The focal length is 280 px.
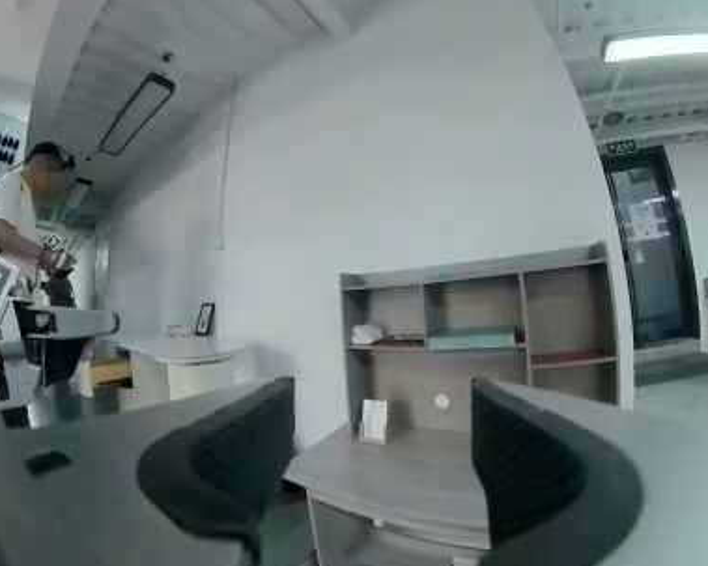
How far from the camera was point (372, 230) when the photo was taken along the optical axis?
1107 mm

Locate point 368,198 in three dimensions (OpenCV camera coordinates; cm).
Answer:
(5.9, -34.5, 112.0)

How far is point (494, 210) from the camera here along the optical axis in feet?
2.823

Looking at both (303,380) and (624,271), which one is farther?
(303,380)

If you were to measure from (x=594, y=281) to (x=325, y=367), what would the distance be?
106.1 cm

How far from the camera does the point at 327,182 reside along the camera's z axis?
4.056ft

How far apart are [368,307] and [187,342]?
3.130 ft

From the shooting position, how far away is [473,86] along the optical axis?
88.2cm

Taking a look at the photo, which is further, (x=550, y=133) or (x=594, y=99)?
(x=594, y=99)

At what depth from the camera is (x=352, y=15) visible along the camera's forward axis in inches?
47.40

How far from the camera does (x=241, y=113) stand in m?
1.662

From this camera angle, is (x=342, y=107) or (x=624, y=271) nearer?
(x=624, y=271)

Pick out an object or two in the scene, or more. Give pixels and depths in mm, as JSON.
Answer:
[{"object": "teal book", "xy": [471, 340], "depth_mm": 755}]

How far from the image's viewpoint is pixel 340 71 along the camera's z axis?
1230mm

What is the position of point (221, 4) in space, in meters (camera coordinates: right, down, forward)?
(-0.801, -1.527, 1.073)

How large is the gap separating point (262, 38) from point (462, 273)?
1852 mm

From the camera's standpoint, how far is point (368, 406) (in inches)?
38.52

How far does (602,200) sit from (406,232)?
2.270ft
